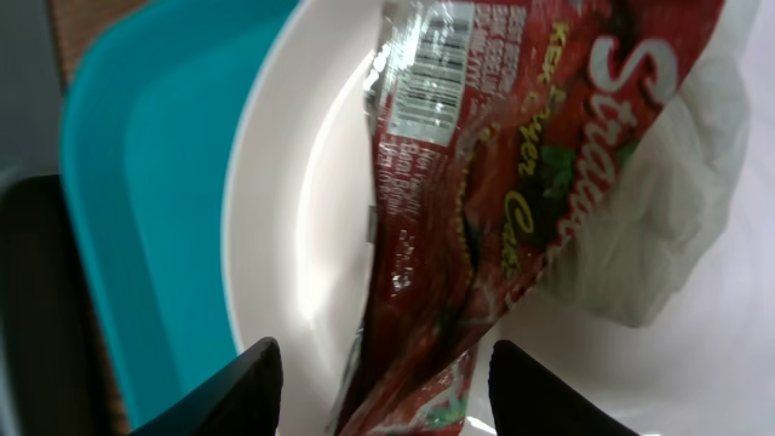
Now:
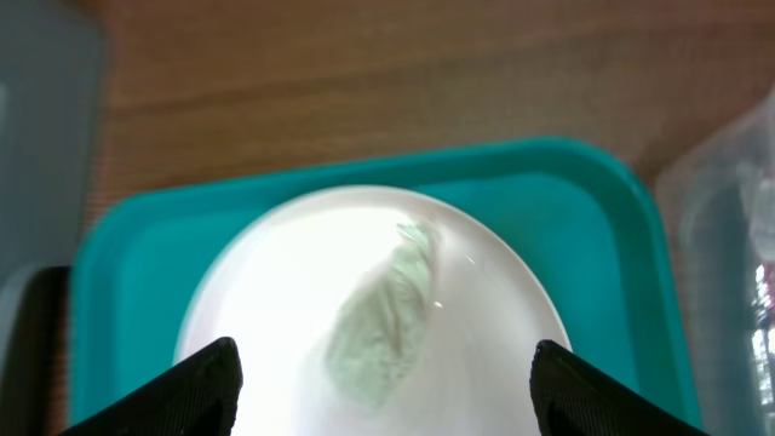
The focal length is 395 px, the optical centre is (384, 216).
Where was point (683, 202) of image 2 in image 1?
out of view
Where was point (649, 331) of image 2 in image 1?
out of view
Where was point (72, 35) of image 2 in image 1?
out of view
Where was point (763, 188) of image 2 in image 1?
out of view
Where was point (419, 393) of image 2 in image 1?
[685, 282]
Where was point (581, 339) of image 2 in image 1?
out of view
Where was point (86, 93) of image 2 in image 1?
out of view
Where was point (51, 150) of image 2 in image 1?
out of view
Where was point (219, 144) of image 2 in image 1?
out of view
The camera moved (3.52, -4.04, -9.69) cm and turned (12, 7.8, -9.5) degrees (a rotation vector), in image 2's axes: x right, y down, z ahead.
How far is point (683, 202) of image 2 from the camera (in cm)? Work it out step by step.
Same point in image 1: out of view, so can't triangulate
Depth by eye: about 18.1 cm
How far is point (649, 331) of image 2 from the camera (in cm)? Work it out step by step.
Same point in image 1: out of view, so can't triangulate
Depth by eye: about 16.9 cm
